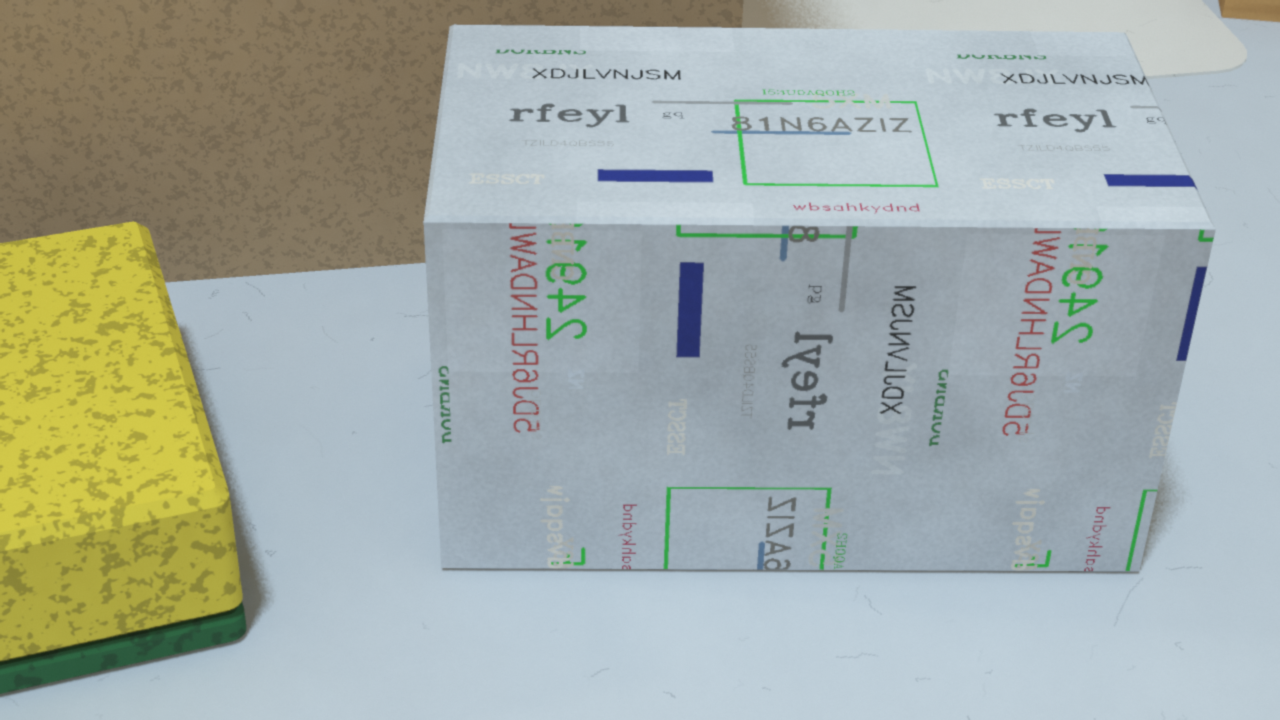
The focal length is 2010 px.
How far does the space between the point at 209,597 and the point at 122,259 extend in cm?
7.4

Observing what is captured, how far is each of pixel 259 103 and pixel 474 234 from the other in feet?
0.35

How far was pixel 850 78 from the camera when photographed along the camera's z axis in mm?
342

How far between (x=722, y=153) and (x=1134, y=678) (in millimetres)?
109

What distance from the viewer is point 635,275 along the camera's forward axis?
0.31 metres

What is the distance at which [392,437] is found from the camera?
37.5 centimetres

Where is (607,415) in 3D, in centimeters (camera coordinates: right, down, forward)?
(-0.5, 0.9, 32.6)

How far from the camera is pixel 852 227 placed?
0.31 m

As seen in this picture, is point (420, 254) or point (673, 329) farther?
point (420, 254)

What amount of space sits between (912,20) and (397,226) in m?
0.17

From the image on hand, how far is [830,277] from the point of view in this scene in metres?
0.31

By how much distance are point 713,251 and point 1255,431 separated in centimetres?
13.3

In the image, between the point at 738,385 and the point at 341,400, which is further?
the point at 341,400

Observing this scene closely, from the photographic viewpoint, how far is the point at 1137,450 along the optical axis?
1.091 feet

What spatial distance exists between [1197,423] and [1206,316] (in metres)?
0.04

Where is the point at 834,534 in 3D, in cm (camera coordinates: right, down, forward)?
(3.3, 3.0, 34.2)

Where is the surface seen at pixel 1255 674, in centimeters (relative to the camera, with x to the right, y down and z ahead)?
(10.1, 5.2, 33.0)

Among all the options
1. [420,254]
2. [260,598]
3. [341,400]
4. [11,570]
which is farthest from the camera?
[420,254]

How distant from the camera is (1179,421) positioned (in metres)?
0.38

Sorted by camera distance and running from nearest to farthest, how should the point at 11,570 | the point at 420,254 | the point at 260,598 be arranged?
the point at 11,570, the point at 260,598, the point at 420,254

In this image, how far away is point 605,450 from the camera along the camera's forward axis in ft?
1.08

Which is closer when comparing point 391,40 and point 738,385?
point 738,385

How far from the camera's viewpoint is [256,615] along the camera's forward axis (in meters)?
0.34
